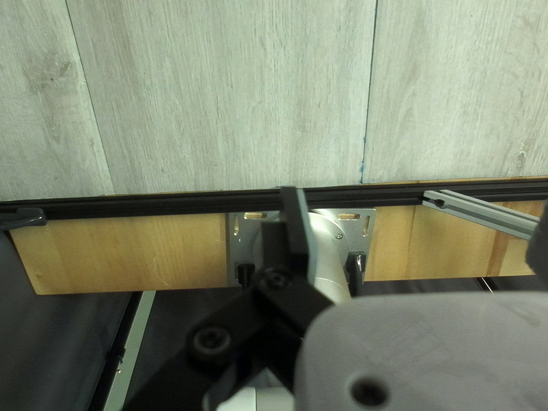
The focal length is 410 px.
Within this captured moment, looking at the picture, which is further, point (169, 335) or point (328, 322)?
point (169, 335)

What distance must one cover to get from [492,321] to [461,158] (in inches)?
18.17

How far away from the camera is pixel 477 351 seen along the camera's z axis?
2.86 inches

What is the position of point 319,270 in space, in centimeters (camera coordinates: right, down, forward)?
(4.6, 6.7, 42.7)

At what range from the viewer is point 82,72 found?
1.412 ft

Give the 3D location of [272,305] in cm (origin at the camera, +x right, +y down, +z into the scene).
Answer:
(0.0, 2.4, 9.9)

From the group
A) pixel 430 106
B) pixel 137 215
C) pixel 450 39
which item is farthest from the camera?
pixel 137 215

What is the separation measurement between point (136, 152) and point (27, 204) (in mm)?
161

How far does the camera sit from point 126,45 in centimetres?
41.9

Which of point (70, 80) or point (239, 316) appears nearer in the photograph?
point (239, 316)

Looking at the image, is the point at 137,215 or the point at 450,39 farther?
the point at 137,215

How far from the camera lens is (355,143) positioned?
1.584 ft

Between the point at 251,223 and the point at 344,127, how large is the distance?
0.546 feet

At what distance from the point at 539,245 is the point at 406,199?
0.360 m

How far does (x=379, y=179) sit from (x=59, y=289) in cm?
47.1

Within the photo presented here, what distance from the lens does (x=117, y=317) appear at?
0.777 m

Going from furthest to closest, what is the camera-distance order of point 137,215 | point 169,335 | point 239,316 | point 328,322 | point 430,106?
point 169,335 > point 137,215 > point 430,106 > point 239,316 > point 328,322

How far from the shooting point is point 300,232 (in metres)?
0.119

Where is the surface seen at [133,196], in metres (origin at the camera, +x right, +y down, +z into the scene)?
(-0.176, -0.012, 0.507)

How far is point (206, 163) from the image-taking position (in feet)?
1.602

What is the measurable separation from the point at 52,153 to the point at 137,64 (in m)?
0.154

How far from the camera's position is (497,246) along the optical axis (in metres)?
0.563

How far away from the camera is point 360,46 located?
1.411 ft
